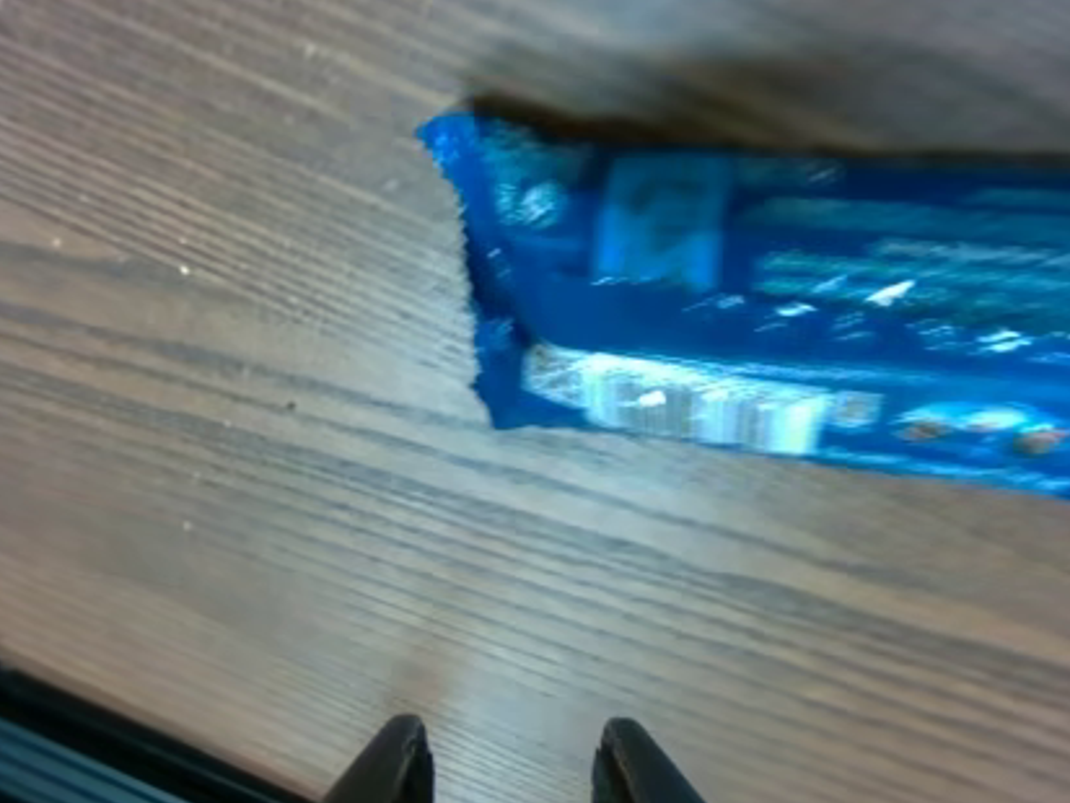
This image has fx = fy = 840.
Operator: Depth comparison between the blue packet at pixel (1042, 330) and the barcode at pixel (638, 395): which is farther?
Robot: The barcode.
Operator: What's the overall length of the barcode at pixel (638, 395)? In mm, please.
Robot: 51 mm.
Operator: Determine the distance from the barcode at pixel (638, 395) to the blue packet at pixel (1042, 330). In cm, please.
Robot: 6.0 cm.
